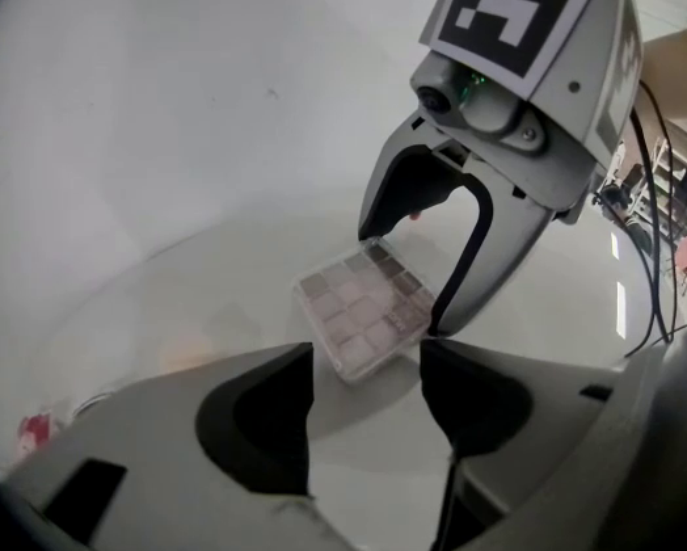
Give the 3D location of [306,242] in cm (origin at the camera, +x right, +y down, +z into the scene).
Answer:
(-3.5, -3.1, 18.2)

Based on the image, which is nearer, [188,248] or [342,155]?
[188,248]

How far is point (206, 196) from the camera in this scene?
0.585ft

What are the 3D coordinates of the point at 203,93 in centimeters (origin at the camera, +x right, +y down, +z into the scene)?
(-12.9, -15.6, 11.1)

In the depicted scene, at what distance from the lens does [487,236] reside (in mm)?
90

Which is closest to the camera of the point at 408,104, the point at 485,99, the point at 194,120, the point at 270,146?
the point at 485,99

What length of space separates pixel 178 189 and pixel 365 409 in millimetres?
245

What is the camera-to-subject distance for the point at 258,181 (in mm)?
200

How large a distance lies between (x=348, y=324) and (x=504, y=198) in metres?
0.118

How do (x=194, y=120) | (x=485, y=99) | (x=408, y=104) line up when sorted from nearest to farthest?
(x=485, y=99), (x=194, y=120), (x=408, y=104)

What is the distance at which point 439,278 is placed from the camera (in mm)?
149

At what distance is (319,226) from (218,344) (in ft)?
0.448

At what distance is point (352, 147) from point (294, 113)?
0.286ft

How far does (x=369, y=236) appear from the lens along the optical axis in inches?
6.22

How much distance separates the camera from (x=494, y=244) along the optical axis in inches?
3.49

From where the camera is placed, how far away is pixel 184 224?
0.183 metres

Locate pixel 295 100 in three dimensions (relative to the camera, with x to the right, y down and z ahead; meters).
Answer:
(-0.053, -0.179, 0.155)

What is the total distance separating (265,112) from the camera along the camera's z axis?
151mm

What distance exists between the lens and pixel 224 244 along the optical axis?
0.184 meters

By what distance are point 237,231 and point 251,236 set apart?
0.071ft

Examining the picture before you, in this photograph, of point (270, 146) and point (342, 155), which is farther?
point (342, 155)

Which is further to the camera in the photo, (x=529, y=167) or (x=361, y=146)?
(x=361, y=146)

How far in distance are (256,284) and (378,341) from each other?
0.337 feet
